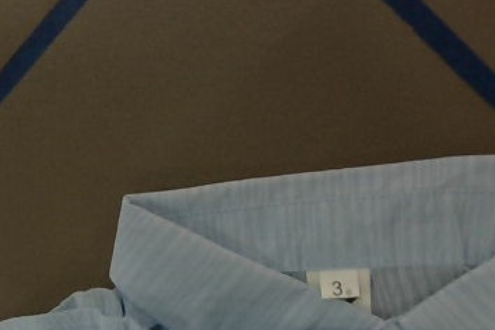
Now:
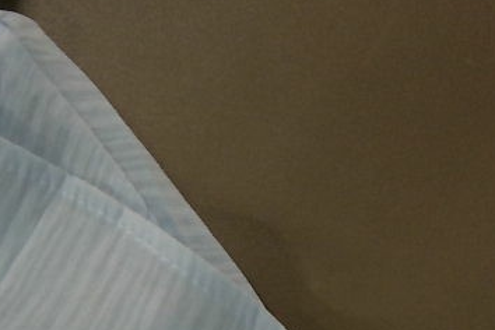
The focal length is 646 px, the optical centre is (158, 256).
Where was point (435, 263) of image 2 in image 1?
out of view
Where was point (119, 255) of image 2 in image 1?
out of view
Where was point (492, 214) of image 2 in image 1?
out of view
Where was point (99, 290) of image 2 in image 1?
out of view
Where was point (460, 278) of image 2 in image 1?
out of view
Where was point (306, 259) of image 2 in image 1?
out of view
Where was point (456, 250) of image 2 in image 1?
out of view
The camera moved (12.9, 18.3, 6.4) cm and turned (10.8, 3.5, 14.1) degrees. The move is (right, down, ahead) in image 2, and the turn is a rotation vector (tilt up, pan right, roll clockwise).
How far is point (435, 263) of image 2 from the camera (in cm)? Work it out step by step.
In image 1: out of view, so can't triangulate
Depth ≈ 17.8 cm
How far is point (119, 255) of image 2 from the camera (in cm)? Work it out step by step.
In image 1: out of view, so can't triangulate
Depth ≈ 18.5 cm
